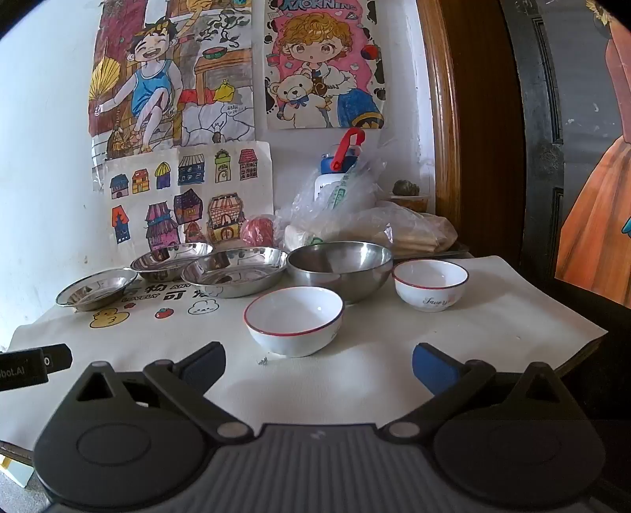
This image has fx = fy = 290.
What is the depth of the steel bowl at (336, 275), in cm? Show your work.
Actual span ≈ 11.1 cm
Edge pixels: (289, 272), (389, 272)
Span in pixels = 389 - 289 = 100 px
Depth = focal length · actual span / span in pixels = 290 · 11.1 / 100 = 32.2 cm
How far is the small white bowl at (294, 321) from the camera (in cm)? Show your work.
Actual span ≈ 8.4 cm
Edge pixels: (245, 322), (341, 322)
Span in pixels = 341 - 245 = 96 px
Depth = focal length · actual span / span in pixels = 290 · 8.4 / 96 = 25.4 cm
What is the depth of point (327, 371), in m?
0.226
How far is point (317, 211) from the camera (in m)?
0.449
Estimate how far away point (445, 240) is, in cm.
43.6
